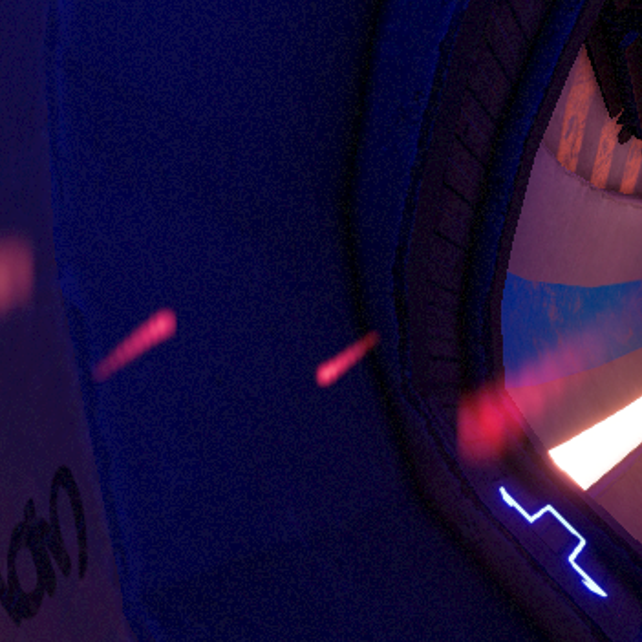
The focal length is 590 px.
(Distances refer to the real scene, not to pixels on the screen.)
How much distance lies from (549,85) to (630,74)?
313 centimetres

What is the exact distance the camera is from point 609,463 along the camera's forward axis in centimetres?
1114

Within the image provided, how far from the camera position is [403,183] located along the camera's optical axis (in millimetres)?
4310

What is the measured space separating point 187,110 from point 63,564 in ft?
7.31

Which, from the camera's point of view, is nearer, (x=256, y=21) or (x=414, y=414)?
(x=256, y=21)

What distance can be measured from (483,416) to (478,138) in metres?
2.65

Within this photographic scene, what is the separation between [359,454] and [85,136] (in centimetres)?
228

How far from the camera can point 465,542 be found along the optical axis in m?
3.83

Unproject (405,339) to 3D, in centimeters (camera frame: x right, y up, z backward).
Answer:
(56, -14, -418)

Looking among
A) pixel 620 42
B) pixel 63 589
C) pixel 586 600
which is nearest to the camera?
pixel 63 589

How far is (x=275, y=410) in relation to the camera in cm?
297

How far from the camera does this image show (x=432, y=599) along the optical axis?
120 inches

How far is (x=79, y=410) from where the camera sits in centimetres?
202

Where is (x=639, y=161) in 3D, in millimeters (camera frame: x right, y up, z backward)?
(6404, 3200, -13009)

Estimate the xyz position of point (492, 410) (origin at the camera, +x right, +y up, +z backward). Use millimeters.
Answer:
(1648, -897, -5922)

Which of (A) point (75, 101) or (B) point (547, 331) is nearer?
(A) point (75, 101)

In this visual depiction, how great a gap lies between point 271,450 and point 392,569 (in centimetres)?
92

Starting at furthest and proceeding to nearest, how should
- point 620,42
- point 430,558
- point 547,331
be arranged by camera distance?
point 547,331, point 620,42, point 430,558

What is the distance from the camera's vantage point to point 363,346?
4204 mm

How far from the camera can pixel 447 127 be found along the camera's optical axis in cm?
444

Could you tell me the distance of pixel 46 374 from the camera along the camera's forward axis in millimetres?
2138

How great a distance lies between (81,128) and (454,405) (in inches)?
165

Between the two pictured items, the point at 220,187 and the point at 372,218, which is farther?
the point at 372,218
